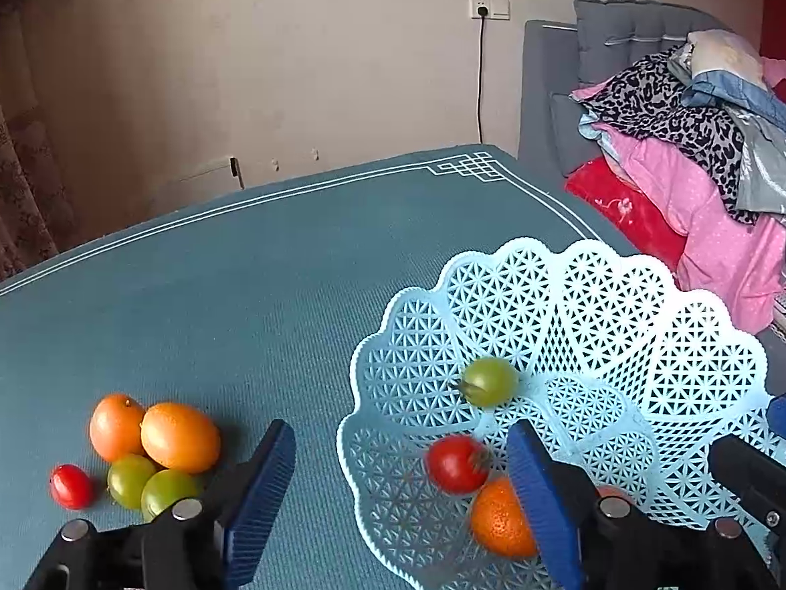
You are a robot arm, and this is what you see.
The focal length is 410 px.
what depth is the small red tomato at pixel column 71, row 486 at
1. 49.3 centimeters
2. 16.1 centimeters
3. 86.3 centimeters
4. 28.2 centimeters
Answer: 2
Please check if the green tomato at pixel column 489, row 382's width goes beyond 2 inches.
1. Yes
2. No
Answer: 2
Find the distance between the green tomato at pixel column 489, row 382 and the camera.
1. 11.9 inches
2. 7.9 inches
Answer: 2
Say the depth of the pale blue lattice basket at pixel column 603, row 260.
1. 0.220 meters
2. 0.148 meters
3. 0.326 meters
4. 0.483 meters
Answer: 1
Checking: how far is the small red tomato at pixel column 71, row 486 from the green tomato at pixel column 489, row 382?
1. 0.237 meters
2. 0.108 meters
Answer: 1
